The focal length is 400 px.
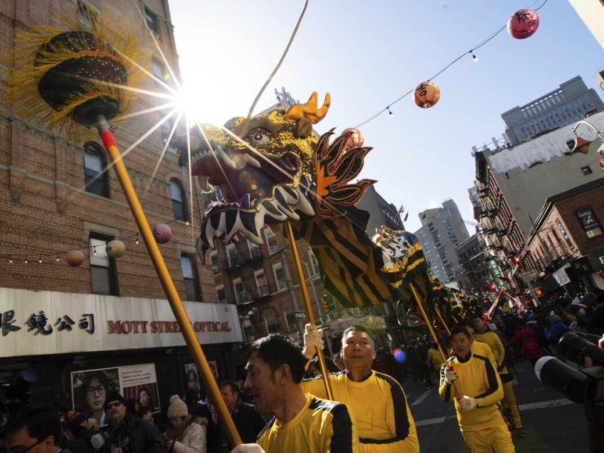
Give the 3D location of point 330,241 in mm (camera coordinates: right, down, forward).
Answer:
(291, 152, 4091)

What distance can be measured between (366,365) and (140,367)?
9755mm

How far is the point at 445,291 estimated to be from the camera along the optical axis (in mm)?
7130

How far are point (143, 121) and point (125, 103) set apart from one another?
1511cm

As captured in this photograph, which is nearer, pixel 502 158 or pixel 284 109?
pixel 284 109

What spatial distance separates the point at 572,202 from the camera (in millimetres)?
26760

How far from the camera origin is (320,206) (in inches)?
151

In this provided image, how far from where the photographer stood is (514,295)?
48.9 m

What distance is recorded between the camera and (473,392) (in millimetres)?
4751

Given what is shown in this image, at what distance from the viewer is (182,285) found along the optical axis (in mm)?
14129

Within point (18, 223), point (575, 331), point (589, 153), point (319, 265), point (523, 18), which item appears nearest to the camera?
point (575, 331)

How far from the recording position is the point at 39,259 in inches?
399

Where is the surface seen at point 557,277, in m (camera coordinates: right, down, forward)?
(19.82, 3.97, 30.57)

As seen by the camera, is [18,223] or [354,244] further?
[18,223]

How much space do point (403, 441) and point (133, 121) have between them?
1525cm

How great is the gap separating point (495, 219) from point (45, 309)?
51.2 m

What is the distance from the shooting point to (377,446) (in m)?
3.13

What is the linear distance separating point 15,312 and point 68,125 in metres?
8.59

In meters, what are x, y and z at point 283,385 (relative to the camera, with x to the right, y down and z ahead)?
(-0.12, 0.97, 2.43)

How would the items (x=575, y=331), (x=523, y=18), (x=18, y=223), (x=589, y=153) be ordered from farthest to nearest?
(x=589, y=153)
(x=18, y=223)
(x=523, y=18)
(x=575, y=331)

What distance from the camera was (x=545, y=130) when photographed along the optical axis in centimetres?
3612

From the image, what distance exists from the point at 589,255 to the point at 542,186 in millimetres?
11315

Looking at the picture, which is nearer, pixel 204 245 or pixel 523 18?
pixel 204 245
